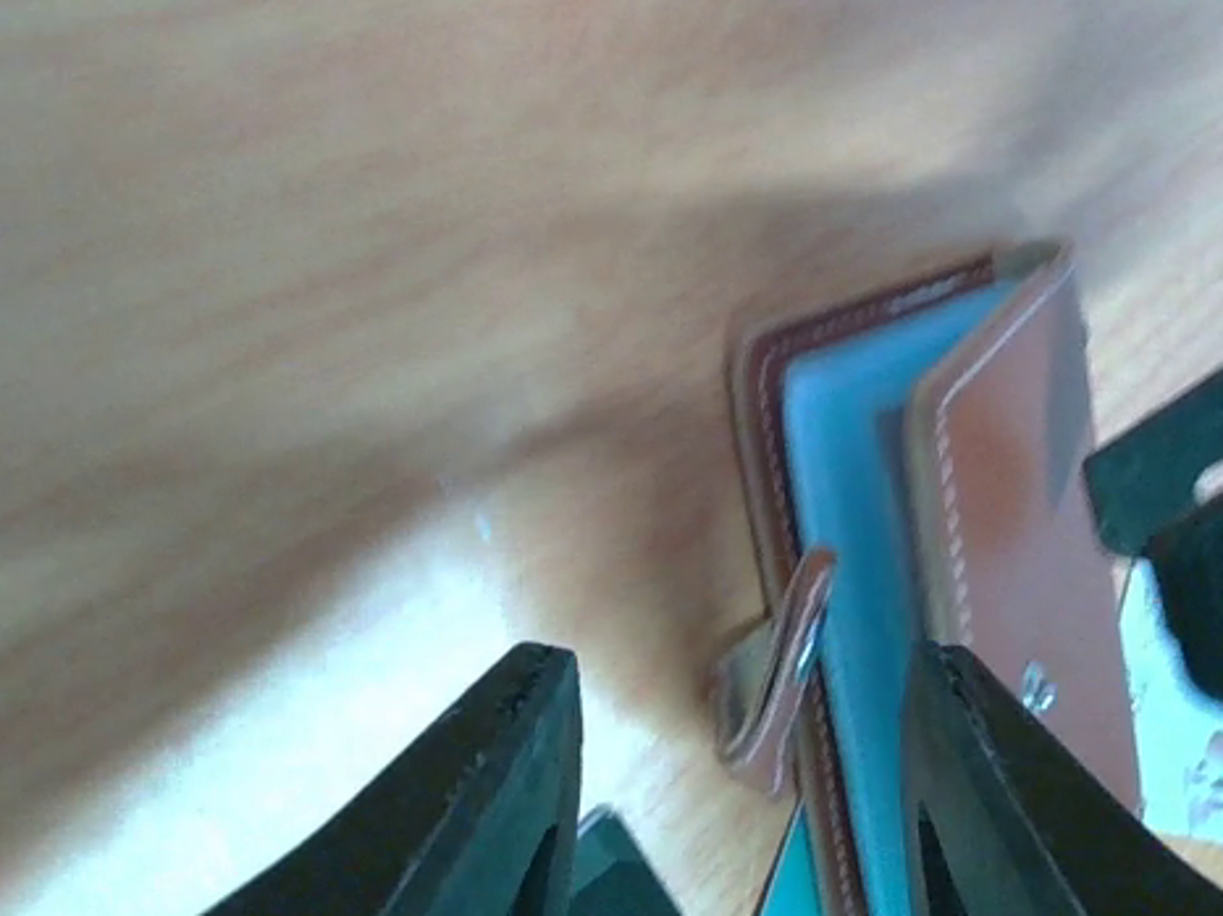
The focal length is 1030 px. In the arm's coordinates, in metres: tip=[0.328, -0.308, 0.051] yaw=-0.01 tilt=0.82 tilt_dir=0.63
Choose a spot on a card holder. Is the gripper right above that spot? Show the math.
Card holder: at (1019, 534)
Spot straight below the gripper: (541, 617)
Offset right in the picture ≈ 0.071 m
Offset up in the picture ≈ 0.005 m
Picture right, in the arm's axes = (cos(yaw), sin(yaw)) = (cos(-0.01), sin(-0.01)) = (1.000, -0.010)
Picture up, in the arm's axes = (-sin(yaw), cos(yaw)) = (0.010, 1.000)
Move = offset right × picture right + offset up × picture up = 0.071 × (1.000, -0.010) + 0.005 × (0.010, 1.000) = (0.071, 0.004) m
Target = tip + move = (0.328, -0.308) + (0.071, 0.004) = (0.399, -0.304) m
Distance to move = √(0.071² + 0.004²) = 0.071 m
Lined up (within 0.02 m)? 0.071 ≥ 0.02, so no
